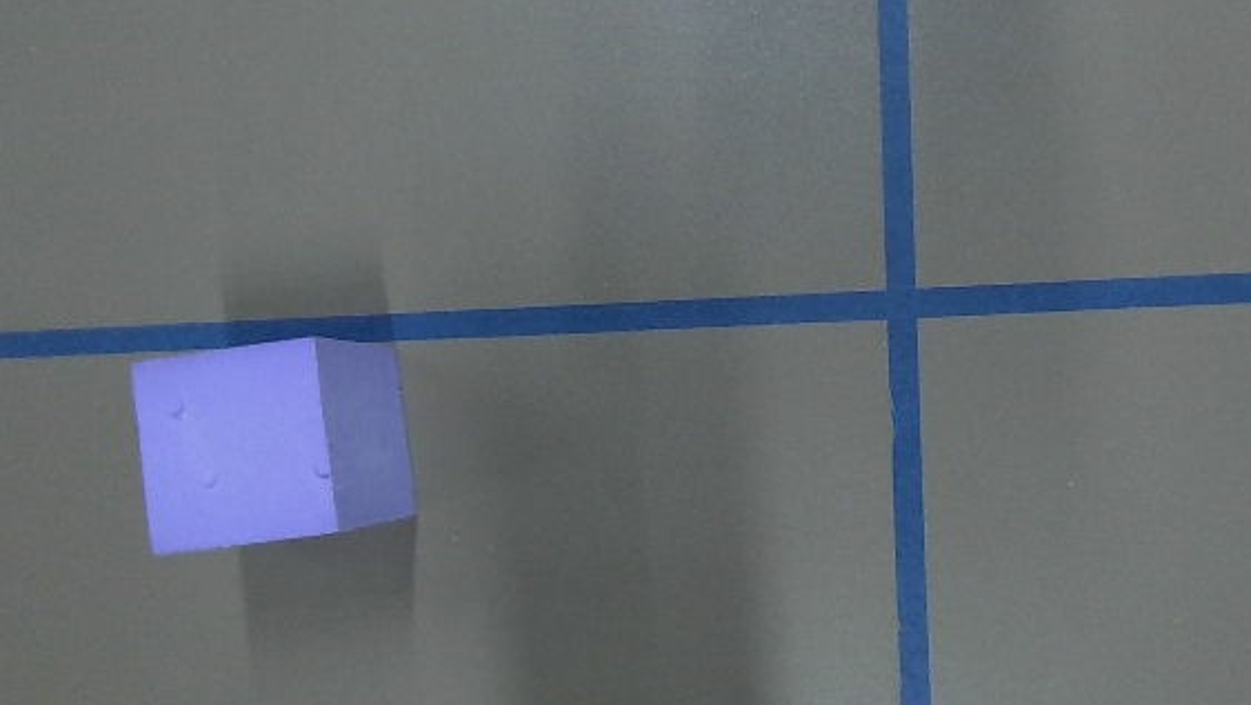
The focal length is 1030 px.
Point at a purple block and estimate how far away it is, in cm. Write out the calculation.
Pixel: (269, 441)
Edge pixels: (261, 346), (285, 538)
Size in pixels = √((285 - 261)² + (538 - 346)²) = 193 px
True size ≈ 5.9 cm
Distance from the camera = focal length × true size / size in pixels = 1030 × 5.9 / 193 = 31.5 cm
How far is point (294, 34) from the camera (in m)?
0.376
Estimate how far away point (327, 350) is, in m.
0.319
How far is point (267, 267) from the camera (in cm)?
37.6
